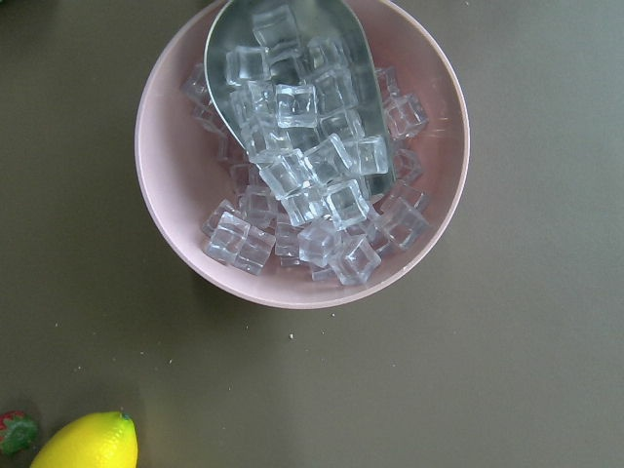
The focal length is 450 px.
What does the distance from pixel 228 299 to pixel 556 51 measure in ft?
1.088

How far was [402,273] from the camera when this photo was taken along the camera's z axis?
262 millimetres

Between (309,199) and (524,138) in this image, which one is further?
(524,138)

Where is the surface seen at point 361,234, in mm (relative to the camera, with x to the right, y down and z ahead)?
(30, 1, 282)

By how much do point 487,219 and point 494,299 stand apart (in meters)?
0.064

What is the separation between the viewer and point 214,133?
1.096 ft

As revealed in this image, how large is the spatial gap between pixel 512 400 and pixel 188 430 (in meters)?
0.256

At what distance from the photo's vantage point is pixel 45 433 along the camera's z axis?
0.359m

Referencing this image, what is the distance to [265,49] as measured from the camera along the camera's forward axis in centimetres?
27.9

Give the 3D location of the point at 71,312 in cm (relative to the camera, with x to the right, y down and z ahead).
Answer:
(-19.5, 6.5, 36.4)

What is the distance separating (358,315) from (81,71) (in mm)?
303

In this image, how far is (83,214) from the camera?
36.7 centimetres

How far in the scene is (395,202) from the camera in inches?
11.39

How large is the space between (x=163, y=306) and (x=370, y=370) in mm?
173

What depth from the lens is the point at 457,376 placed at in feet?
1.164

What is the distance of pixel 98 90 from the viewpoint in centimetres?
37.1

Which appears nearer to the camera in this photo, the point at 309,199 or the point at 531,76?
the point at 309,199

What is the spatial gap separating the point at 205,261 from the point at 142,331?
4.86 inches

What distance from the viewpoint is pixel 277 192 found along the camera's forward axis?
0.281 metres

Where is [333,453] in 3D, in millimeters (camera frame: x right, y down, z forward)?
(16, 174, 354)

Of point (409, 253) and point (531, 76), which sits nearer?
point (409, 253)
